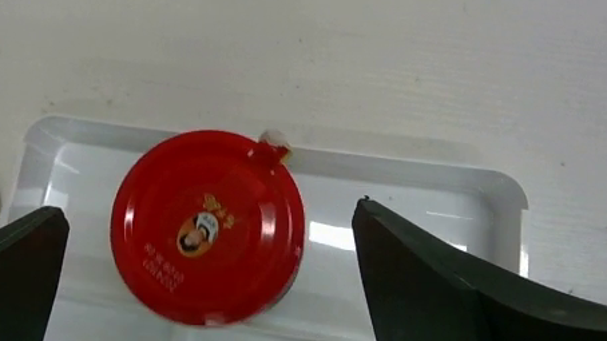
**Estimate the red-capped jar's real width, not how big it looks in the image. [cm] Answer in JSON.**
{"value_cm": 6.4}

